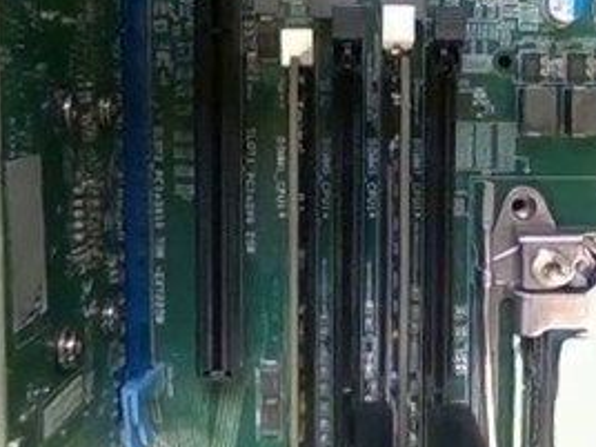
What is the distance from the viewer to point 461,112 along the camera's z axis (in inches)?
7.54

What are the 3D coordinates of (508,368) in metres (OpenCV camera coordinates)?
(0.047, 0.032, 0.196)

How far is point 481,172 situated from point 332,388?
0.192 feet

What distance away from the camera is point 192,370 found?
203mm

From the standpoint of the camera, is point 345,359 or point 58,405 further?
point 345,359

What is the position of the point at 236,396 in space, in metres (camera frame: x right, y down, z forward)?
(-0.014, 0.039, 0.203)

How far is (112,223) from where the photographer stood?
0.180 metres

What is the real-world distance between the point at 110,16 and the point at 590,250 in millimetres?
113

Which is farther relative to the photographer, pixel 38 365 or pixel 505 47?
pixel 505 47

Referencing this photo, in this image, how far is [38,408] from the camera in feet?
0.474

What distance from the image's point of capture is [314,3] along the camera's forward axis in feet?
0.619

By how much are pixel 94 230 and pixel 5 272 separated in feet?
0.127

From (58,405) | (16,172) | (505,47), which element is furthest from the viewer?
(505,47)

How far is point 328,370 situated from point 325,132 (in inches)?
2.09

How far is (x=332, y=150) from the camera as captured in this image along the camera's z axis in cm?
19.0

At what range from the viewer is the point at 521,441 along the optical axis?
0.643 feet

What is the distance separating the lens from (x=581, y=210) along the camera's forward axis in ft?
0.632

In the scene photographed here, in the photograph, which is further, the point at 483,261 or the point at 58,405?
the point at 483,261

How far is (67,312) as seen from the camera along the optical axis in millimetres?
157

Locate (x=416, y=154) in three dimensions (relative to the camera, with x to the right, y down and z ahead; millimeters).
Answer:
(26, -15, 190)

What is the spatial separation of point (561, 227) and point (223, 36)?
0.086 meters

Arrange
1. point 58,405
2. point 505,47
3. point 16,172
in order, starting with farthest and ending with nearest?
point 505,47, point 58,405, point 16,172
